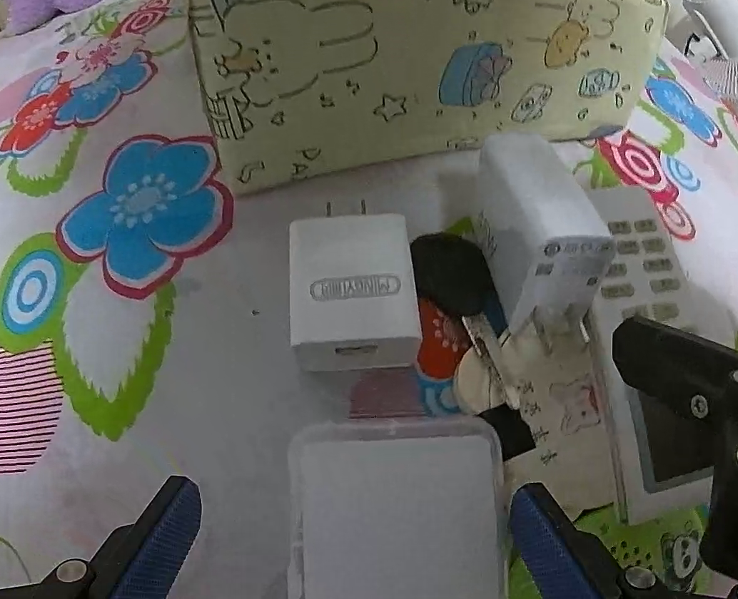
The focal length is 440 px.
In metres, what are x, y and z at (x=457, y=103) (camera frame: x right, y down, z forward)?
(0.035, -0.079, 0.160)

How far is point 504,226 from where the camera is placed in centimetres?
13.5

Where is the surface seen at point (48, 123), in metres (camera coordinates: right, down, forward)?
(-0.197, -0.120, 0.206)

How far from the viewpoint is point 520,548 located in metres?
0.095

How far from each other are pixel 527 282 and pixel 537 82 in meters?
0.098

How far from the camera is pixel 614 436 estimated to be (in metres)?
0.117

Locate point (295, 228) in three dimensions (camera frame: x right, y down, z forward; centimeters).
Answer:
(-2.4, -2.4, 14.2)

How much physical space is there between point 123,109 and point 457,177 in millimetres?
188

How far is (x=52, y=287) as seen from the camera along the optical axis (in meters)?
0.154

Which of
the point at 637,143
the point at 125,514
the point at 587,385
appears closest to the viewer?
the point at 125,514

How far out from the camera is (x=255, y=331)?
5.87 inches

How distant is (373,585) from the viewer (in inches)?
3.53

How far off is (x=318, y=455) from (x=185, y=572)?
6.4cm

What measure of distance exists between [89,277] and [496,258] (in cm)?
16.0

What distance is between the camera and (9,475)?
0.380 feet

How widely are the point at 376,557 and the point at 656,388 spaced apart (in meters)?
0.082

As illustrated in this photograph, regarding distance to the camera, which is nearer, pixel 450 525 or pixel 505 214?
pixel 450 525

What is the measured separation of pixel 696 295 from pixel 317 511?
198mm

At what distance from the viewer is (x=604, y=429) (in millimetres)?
130

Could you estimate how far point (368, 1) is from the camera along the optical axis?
11.0cm

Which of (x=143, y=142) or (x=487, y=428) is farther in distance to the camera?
(x=143, y=142)

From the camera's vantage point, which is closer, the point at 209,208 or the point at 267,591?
the point at 267,591

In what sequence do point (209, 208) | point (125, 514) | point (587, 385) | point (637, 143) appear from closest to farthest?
point (125, 514) → point (587, 385) → point (209, 208) → point (637, 143)
